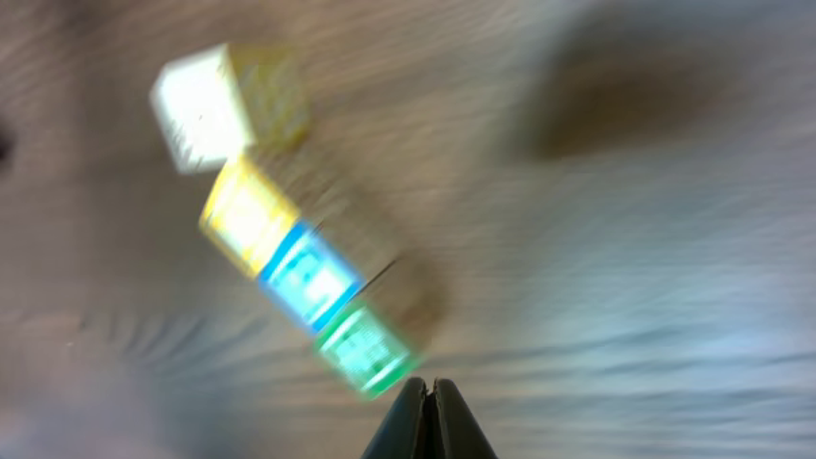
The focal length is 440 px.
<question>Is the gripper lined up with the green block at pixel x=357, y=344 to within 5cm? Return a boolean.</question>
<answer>true</answer>
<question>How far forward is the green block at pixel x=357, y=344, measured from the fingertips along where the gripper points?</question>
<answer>4.9cm</answer>
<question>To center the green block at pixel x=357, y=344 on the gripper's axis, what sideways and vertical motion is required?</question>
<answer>left 2.4cm / down 2.3cm</answer>
